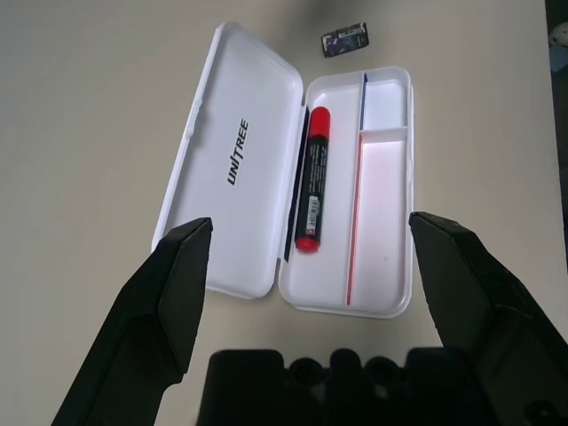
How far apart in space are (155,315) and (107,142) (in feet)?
1.174

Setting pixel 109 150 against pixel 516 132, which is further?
pixel 109 150

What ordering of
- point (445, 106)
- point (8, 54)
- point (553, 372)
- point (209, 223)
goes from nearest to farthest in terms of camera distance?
point (553, 372), point (209, 223), point (445, 106), point (8, 54)

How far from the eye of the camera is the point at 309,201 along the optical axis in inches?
10.08

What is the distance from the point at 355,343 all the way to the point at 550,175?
16.7 cm

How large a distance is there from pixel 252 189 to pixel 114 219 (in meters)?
0.159

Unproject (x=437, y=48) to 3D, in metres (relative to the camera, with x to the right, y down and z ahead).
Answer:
(0.129, -0.141, 0.293)

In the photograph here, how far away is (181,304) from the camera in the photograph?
0.302 ft

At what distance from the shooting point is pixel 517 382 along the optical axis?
0.233 ft

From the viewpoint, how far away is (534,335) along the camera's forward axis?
2.66 inches

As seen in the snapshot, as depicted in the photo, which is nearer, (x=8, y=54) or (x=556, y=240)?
(x=556, y=240)

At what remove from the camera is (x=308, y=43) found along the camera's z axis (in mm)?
346

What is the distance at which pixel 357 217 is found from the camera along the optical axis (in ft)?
0.834

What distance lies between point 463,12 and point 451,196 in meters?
0.176

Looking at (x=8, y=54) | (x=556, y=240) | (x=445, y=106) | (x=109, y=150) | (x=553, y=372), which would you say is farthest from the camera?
(x=8, y=54)

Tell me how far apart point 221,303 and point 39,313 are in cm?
18.3

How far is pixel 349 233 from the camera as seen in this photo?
0.251 meters

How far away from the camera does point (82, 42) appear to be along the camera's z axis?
0.483 metres

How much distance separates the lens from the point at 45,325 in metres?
0.305

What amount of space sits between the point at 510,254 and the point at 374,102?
0.152 meters

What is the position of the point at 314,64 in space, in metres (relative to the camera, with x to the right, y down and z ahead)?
(0.028, -0.144, 0.333)

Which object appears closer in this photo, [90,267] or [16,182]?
[90,267]

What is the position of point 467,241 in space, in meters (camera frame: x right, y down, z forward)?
(0.048, 0.007, 0.092)
